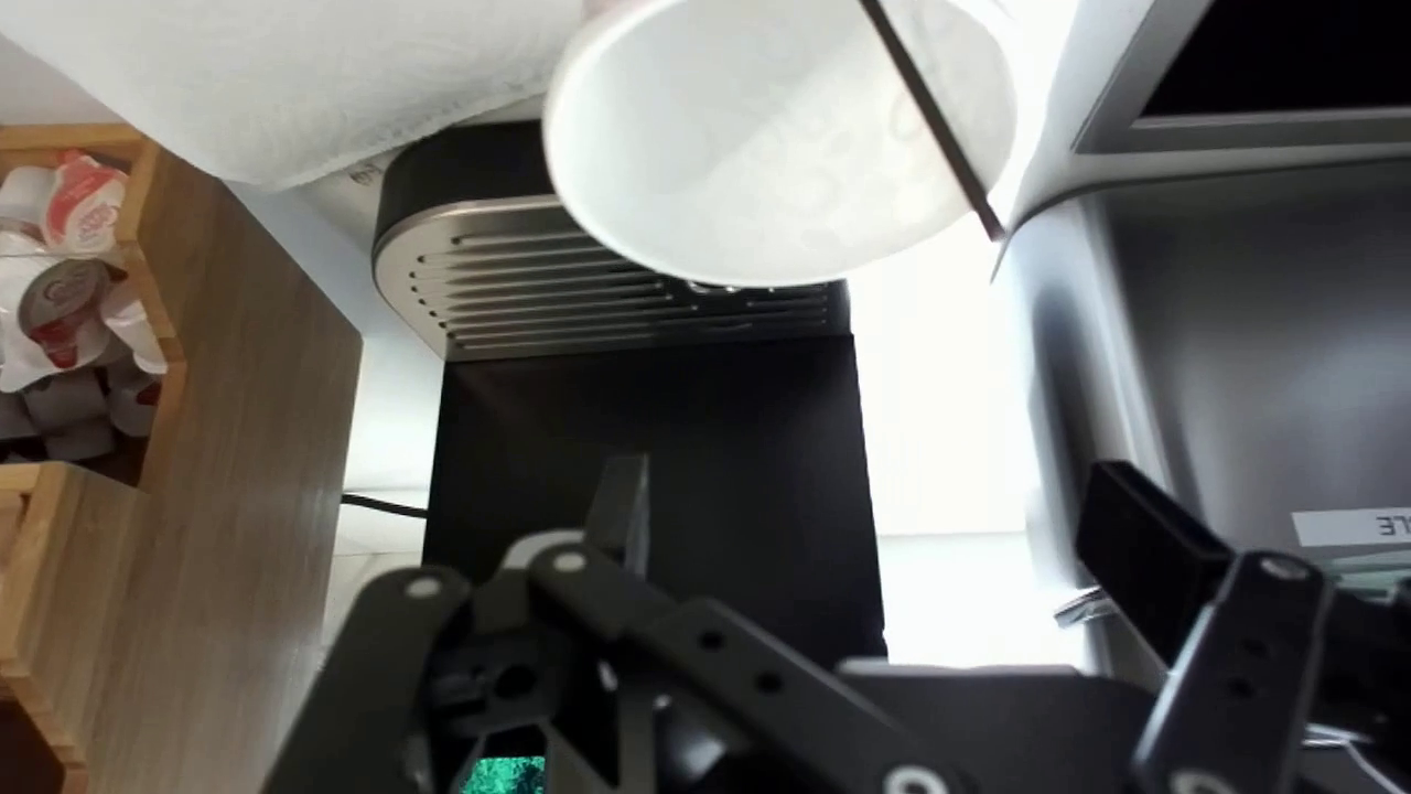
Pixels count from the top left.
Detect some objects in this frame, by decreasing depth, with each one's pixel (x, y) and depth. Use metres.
white cup: [89, 439]; 0.396 m
white cup: [133, 395]; 0.379 m
white cup: [15, 422]; 0.374 m
white cup: [57, 401]; 0.369 m
white cup: [121, 310]; 0.310 m
white cup: [24, 192]; 0.296 m
wooden organizer: [161, 609]; 0.281 m
white cup: [729, 142]; 0.194 m

